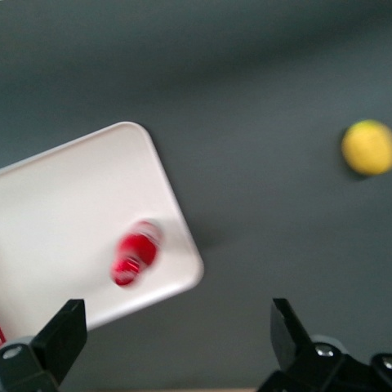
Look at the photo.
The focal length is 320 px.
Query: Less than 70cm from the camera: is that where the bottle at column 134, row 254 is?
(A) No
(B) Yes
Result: B
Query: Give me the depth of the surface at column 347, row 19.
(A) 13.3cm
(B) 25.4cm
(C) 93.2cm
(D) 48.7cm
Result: D
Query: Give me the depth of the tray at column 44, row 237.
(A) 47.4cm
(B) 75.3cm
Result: A
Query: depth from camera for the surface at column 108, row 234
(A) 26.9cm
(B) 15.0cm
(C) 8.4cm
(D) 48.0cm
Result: D
